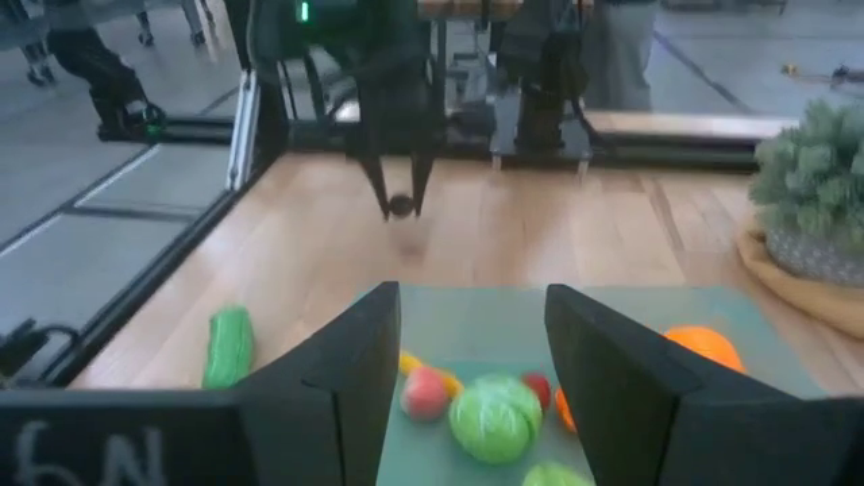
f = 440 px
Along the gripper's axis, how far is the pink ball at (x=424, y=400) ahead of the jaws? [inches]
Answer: 5.0 inches more.
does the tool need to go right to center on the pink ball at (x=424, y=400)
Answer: no
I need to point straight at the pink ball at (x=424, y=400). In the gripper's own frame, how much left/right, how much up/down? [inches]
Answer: You'd move 0.6 inches to the left and 5.3 inches down.
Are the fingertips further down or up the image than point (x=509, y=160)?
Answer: In the image, the fingertips appear further down.
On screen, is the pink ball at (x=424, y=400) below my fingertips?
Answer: Yes.
